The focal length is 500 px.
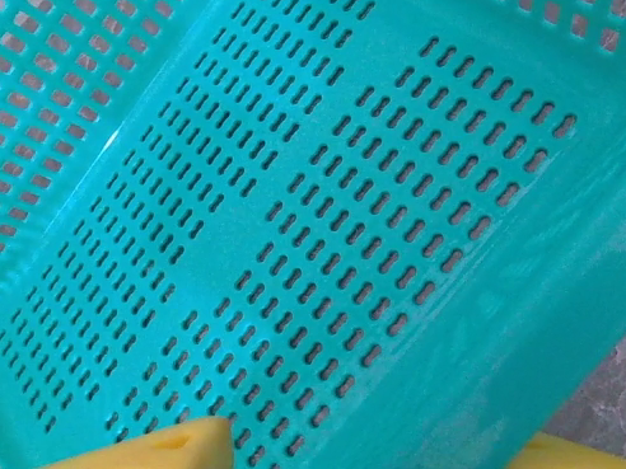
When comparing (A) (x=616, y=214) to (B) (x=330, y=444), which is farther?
(B) (x=330, y=444)

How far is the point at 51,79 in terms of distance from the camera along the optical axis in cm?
22.9

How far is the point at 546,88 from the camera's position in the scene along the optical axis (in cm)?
17.0

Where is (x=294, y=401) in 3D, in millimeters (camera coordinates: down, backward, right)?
(63, -185, -7)

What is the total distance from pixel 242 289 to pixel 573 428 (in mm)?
130

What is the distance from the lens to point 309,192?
20.2 cm

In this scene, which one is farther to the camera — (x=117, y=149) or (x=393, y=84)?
(x=117, y=149)

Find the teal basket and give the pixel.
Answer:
(354,207)

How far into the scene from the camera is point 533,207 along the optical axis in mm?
162

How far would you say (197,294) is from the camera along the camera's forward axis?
21.5 cm

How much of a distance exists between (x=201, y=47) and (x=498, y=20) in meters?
0.14

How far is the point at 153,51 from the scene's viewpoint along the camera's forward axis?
0.798 feet

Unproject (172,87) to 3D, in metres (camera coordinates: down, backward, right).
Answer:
(-0.071, -0.247, -0.067)

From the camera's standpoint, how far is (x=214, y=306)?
210 millimetres

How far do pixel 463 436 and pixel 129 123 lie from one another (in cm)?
23.6

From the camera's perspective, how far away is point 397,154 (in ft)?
0.62

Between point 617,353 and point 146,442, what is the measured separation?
139 mm

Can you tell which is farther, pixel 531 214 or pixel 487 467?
pixel 531 214
